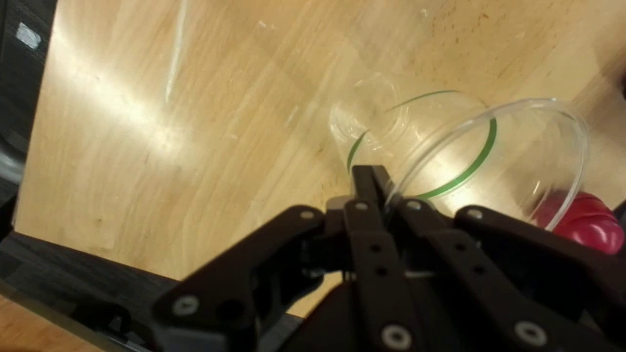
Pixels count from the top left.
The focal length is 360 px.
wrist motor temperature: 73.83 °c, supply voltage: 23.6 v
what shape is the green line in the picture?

it's a ring, seen as an oval from this angle.

How far off is the spot at pixel x=457, y=272 from whoever took this picture?

The spot at pixel x=457, y=272 lies at roughly 3.3 in from the camera.

For this image, determine the depth of the spot seen at x=589, y=225.

The depth of the spot seen at x=589, y=225 is 10.5 in.

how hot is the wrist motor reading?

the wrist motor is at 73.83 °c.

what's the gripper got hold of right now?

a clear plastic cup

How far off is the spot at pixel x=435, y=231 from whoever took this picture?

The spot at pixel x=435, y=231 appears at a camera distance of 4.3 in.

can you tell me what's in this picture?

a black robot gripper is holding a clear cup over a light wooden surface, with a clear item with a green ring beneath it and a shiny red object off to the right.

